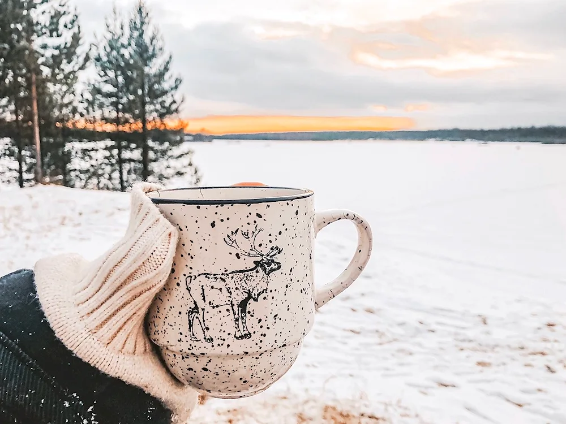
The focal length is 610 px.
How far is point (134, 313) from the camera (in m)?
0.313
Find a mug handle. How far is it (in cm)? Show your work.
Position in the image: (354, 262)
Endpoints: (333, 298), (350, 210)
Size in the image = √((350 − 333)² + (298 − 210)²) = 90 px
Actual size ≈ 5.5 cm
Distance = focal length × actual size ÷ size in the image = 610 × 5.5 ÷ 90 = 37.3 cm
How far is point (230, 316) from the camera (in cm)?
30.3
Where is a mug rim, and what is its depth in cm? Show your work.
Position in the image: (233, 200)
Endpoints: (148, 197), (313, 193)
Size in the image = √((313 − 148)² + (197 − 193)²) = 165 px
Actual size ≈ 8.5 cm
Distance = focal length × actual size ÷ size in the image = 610 × 8.5 ÷ 165 = 31.4 cm
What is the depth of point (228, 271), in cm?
30.4
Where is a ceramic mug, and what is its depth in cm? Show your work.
Position in the image: (243, 284)
Endpoints: (194, 388), (286, 189)
Size in the image = √((286 − 194)² + (388 − 189)²) = 219 px
Actual size ≈ 11.2 cm
Distance = focal length × actual size ÷ size in the image = 610 × 11.2 ÷ 219 = 31.2 cm
